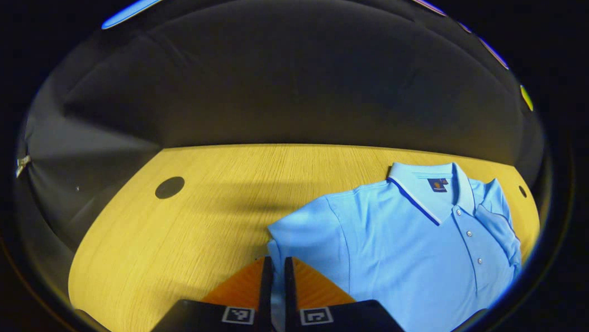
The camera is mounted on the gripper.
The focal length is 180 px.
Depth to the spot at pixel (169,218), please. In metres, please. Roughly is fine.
0.19 metres

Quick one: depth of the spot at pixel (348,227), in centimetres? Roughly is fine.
17 centimetres

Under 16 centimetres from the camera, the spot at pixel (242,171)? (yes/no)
no

